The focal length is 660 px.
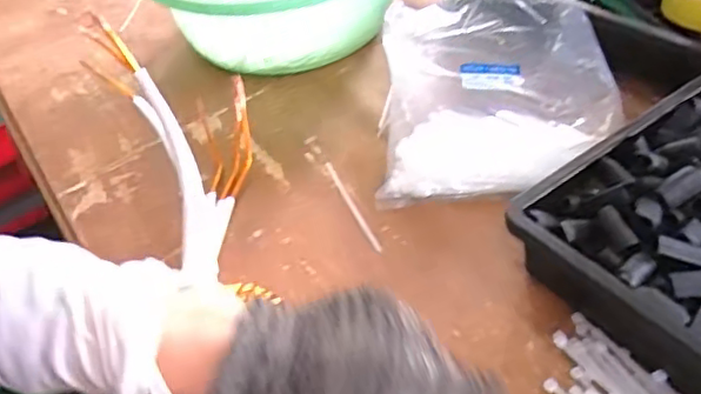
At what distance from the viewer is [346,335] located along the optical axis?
294mm

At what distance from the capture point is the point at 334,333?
295 millimetres

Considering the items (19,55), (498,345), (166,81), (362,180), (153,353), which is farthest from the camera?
(19,55)

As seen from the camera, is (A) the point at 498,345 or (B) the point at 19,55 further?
(B) the point at 19,55

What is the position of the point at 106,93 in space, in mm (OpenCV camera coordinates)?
(-275, -116, 716)

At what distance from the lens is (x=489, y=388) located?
29.7 centimetres

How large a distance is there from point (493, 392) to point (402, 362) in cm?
4.3

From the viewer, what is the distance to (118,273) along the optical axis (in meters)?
0.32

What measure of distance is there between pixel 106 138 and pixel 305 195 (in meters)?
0.24

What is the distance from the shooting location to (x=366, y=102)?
2.182ft

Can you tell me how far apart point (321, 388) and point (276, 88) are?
482 millimetres

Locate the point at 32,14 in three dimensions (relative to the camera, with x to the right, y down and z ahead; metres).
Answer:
(-0.450, -0.257, 0.881)

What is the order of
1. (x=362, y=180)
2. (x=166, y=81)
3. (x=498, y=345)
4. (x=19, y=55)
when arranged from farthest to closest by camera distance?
(x=19, y=55)
(x=166, y=81)
(x=362, y=180)
(x=498, y=345)

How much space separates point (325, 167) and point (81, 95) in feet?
1.07

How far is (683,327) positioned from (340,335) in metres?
0.22

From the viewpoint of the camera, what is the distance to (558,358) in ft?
1.47

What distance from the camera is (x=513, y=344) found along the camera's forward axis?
46.5 cm

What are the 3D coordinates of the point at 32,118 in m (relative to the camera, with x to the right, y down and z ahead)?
(-0.354, -0.087, 0.702)

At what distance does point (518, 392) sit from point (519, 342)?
3.8 centimetres

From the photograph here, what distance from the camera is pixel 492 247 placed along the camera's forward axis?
0.52m

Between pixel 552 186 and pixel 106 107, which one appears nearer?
pixel 552 186

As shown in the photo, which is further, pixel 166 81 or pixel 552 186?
pixel 166 81

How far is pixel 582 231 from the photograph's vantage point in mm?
460
